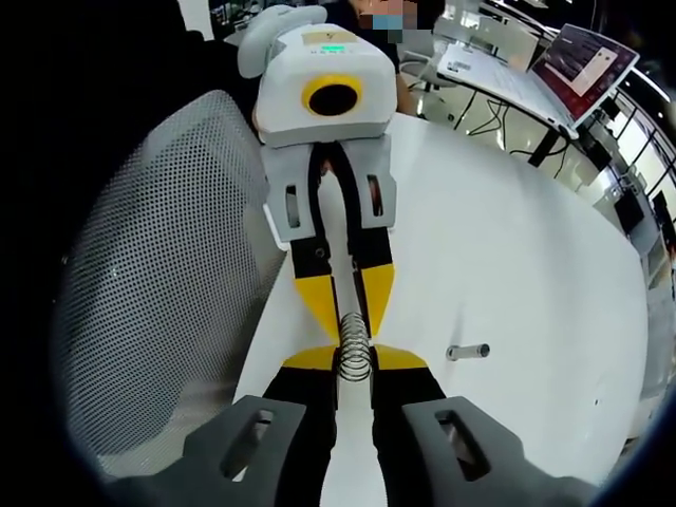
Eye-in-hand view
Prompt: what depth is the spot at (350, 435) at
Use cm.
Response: 15.7 centimeters

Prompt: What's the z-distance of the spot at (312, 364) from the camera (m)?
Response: 0.085 meters

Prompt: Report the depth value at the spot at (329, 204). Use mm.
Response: 273 millimeters

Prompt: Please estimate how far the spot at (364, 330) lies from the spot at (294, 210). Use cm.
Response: 8.2 centimeters

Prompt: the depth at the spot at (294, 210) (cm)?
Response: 12.7 centimeters

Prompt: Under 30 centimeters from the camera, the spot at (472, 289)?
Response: yes

